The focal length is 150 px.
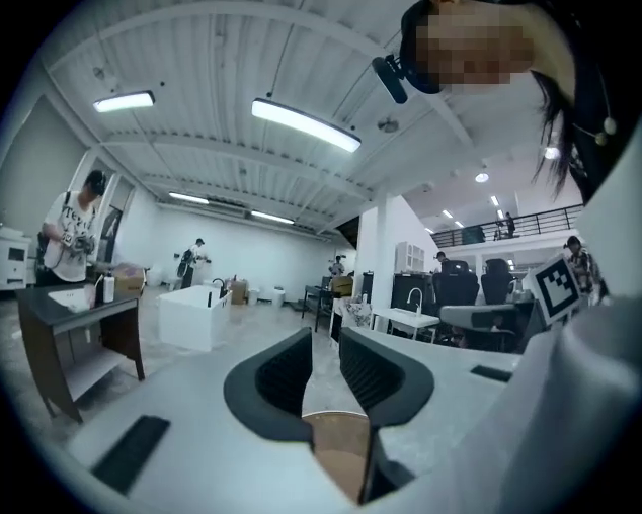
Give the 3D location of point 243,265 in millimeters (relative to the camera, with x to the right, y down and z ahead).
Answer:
(-2322, 266, 4295)

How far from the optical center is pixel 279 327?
9.229 ft

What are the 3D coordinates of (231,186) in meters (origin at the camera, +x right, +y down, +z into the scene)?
(-2.122, -1.654, 3.108)

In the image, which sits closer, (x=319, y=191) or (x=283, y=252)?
(x=319, y=191)

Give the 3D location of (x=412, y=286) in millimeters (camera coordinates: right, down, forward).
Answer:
(1279, 425, 1928)

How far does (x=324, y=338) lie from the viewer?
8.347 feet

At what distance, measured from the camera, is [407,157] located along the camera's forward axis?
1.721 metres

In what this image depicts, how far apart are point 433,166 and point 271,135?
2212 millimetres

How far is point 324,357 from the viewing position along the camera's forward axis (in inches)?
73.47

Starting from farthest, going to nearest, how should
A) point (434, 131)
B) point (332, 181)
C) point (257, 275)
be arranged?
point (257, 275) > point (332, 181) > point (434, 131)

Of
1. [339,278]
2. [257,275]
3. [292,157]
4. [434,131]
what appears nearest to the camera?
[434,131]

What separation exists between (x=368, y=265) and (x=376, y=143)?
219.0cm

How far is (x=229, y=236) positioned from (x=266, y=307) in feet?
7.834

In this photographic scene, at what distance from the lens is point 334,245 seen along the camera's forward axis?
18.119 ft

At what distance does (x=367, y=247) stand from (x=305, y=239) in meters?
2.533

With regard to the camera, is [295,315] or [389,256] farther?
[295,315]

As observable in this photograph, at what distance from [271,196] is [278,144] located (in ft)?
5.810

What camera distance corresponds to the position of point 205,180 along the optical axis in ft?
9.240

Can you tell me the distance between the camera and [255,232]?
175.87 inches

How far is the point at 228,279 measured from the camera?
389.2 centimetres

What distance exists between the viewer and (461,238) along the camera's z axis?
16.610 ft

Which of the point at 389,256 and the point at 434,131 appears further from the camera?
the point at 389,256

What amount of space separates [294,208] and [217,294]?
9.135 feet
